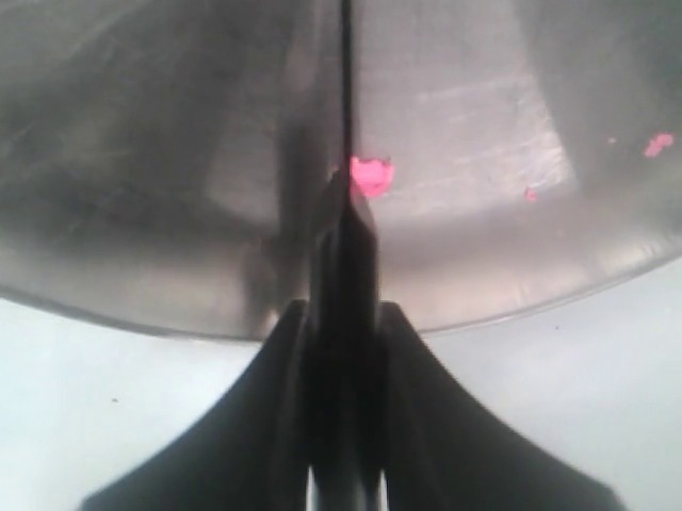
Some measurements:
Query: The surface at [270, 91] or the surface at [618, 267]: which one is farther away from the camera? Format: JSON
Result: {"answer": "surface at [618, 267]"}
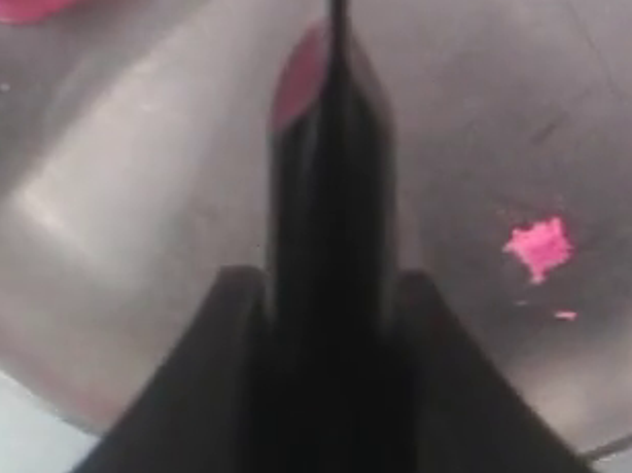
Query: The surface at [558, 459] or the surface at [495, 120]: which one is farther away from the camera? Format: JSON
Result: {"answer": "surface at [495, 120]"}
